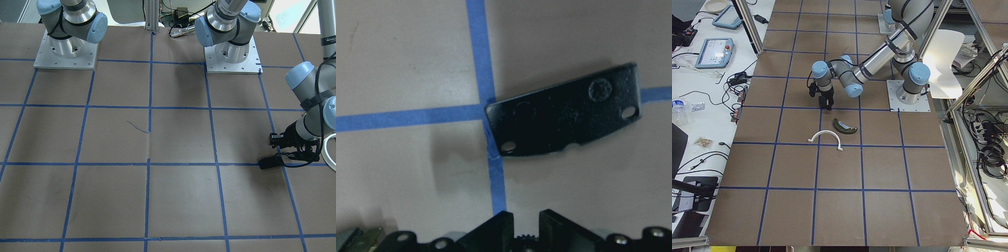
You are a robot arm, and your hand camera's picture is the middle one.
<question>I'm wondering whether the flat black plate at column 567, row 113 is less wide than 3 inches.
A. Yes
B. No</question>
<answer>A</answer>
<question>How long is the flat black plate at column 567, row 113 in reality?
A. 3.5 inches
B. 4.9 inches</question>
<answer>A</answer>
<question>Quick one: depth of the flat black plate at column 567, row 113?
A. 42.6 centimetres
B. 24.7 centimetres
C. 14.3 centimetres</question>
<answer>C</answer>
